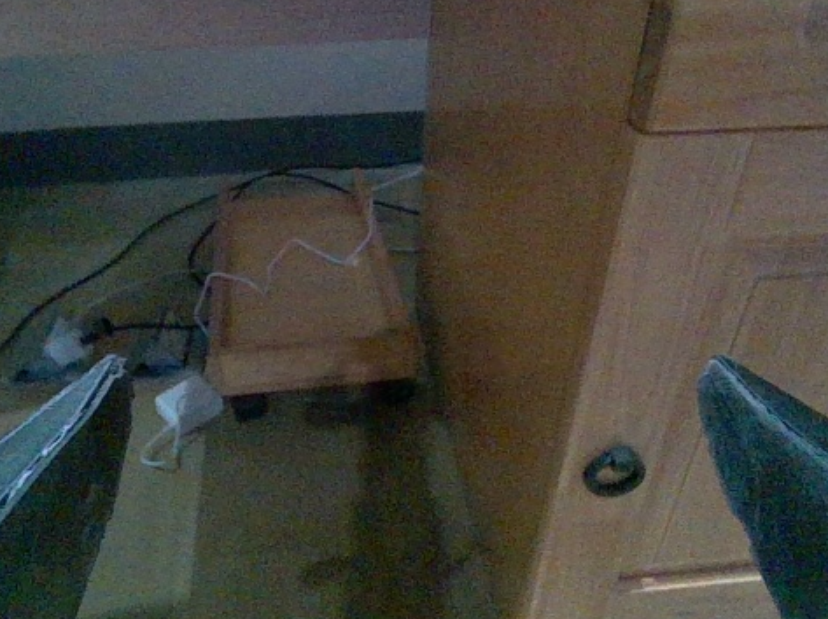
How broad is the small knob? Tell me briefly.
Probably around 0.040 metres.
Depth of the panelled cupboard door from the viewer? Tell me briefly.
Somewhere near 0.414 metres.
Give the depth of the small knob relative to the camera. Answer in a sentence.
Its depth is about 0.469 metres.
